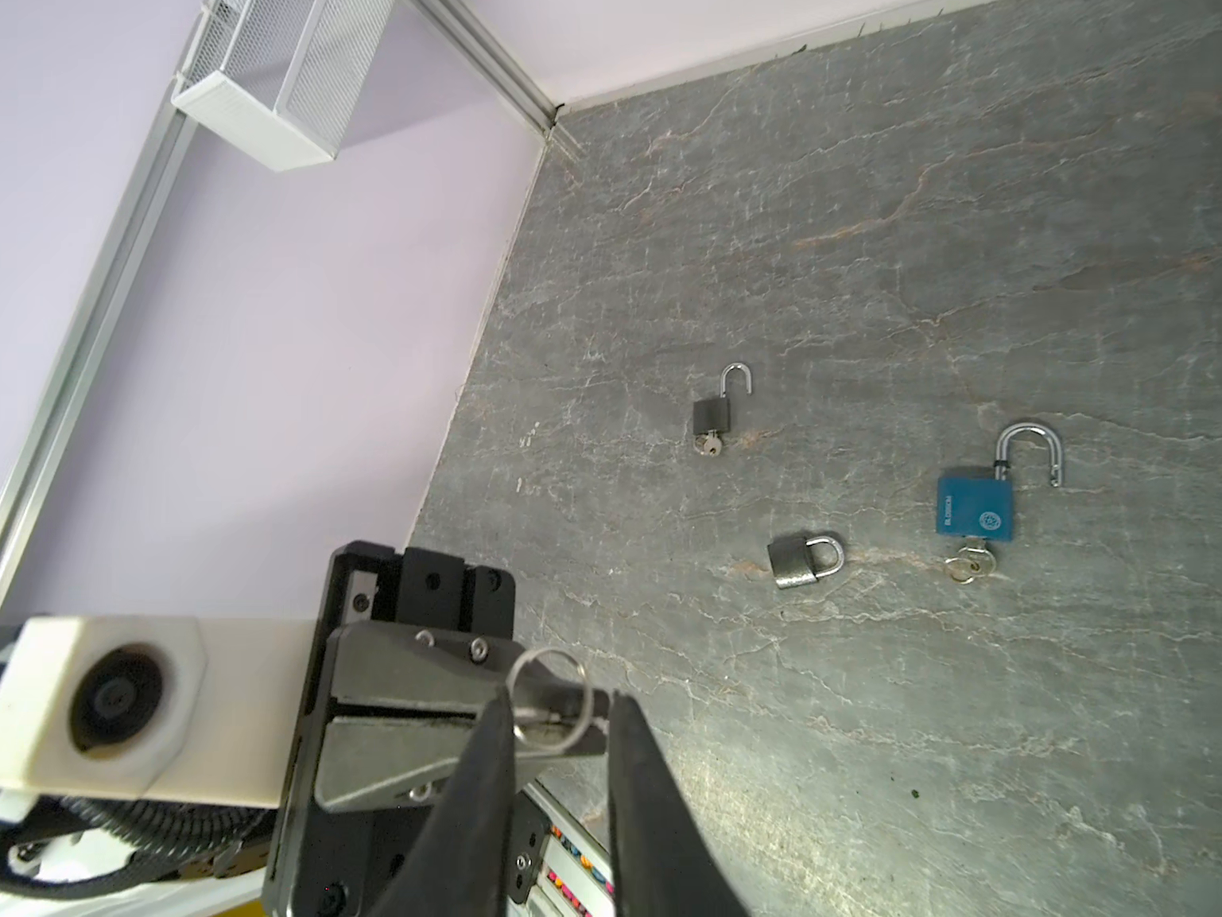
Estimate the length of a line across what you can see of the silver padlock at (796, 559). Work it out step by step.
True size ≈ 5.2 cm
Edge pixels: (770, 565), (844, 551)
Size in pixels = √((844 − 770)² + (565 − 551)²) = 75 px
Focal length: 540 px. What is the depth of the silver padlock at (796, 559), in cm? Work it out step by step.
Distance from the camera = focal length × true size ÷ size in pixels = 540 × 5.2 ÷ 75 = 37.4 cm
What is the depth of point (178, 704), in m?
0.129
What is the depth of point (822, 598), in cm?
38.9
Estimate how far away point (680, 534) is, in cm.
47.4
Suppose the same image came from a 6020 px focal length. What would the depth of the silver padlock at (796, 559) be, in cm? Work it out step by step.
Distance from the camera = focal length × true size ÷ size in pixels = 6020 × 5.2 ÷ 75 = 417.4 cm
